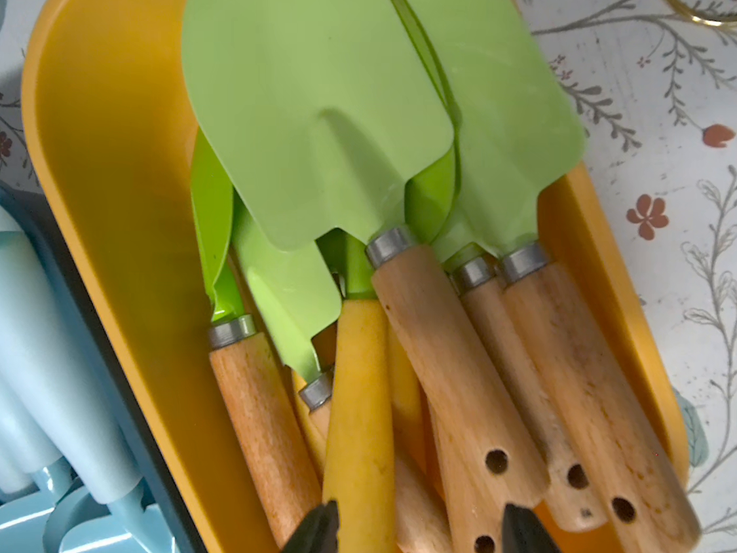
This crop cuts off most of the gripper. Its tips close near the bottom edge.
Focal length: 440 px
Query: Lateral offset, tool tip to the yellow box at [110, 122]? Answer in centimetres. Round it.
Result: 12 centimetres left
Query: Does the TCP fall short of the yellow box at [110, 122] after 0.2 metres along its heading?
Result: no
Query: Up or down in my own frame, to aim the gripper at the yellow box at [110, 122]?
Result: up
